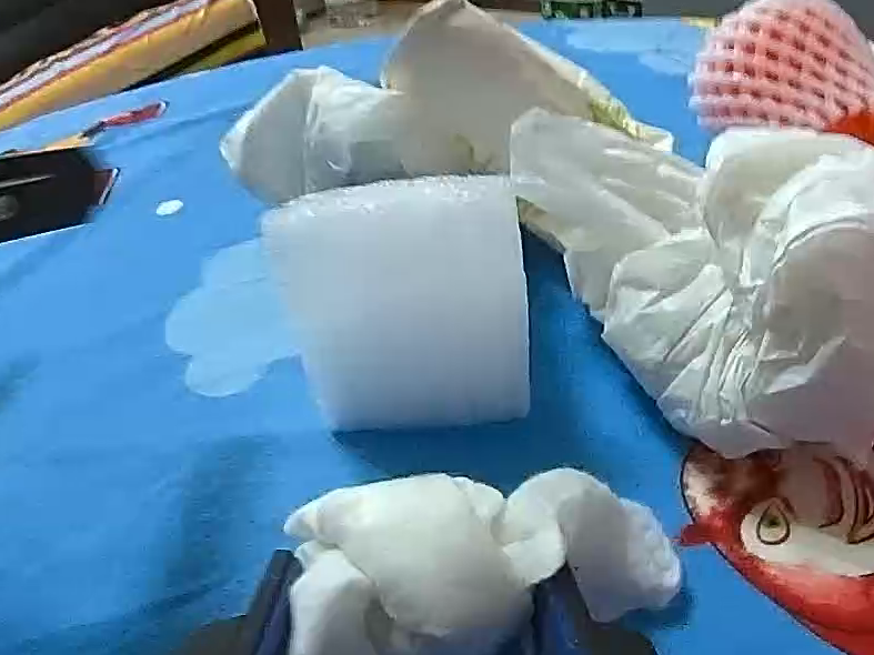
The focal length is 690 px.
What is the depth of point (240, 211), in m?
0.265
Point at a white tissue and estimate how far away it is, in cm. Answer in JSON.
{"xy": [399, 280], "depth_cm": 14.1}
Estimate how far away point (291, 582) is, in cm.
10.8
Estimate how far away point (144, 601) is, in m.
0.141
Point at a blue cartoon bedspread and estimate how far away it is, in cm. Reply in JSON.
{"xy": [10, 495], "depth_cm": 16.8}
